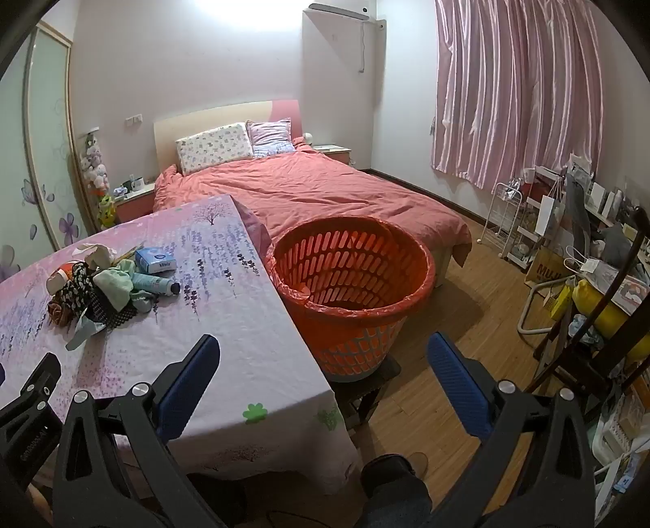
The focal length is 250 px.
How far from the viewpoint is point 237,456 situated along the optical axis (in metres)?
0.19

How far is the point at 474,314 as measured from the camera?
1187 millimetres

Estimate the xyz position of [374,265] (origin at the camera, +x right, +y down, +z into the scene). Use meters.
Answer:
(0.107, 0.001, 0.534)

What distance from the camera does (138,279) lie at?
0.29 metres

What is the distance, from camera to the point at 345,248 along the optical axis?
538 mm

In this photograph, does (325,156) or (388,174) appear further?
(388,174)

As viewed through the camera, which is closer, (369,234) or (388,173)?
(369,234)

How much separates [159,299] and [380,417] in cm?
83.8

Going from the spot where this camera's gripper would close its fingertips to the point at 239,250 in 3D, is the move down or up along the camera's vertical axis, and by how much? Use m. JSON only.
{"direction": "up", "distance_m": 0.058}

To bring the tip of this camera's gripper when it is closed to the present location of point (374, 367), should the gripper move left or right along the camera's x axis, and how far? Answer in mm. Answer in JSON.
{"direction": "right", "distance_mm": 96}

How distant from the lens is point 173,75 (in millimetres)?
1464

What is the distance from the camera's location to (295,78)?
2.09 meters

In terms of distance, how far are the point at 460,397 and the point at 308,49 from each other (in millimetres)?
3007

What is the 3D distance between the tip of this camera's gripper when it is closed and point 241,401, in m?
0.13

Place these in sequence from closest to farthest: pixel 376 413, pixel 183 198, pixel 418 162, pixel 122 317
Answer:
1. pixel 122 317
2. pixel 376 413
3. pixel 183 198
4. pixel 418 162

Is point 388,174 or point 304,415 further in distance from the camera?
point 388,174

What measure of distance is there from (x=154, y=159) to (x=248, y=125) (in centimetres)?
96.4

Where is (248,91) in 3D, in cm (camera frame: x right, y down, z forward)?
(-74.8, -168.4, 193.7)

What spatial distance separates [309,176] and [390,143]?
1.76 metres

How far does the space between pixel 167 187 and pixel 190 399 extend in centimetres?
189.9

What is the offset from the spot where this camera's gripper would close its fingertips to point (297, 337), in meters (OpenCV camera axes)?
(-0.029, 0.040, 0.125)

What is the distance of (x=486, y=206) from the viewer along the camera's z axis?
2007mm

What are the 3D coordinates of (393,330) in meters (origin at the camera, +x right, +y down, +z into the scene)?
(0.104, 0.100, 0.359)

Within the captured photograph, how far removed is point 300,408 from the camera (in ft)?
0.65

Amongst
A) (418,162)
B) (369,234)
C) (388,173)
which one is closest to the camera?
(369,234)

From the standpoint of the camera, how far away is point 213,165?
1.87 meters

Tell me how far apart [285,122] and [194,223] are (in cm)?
216.5
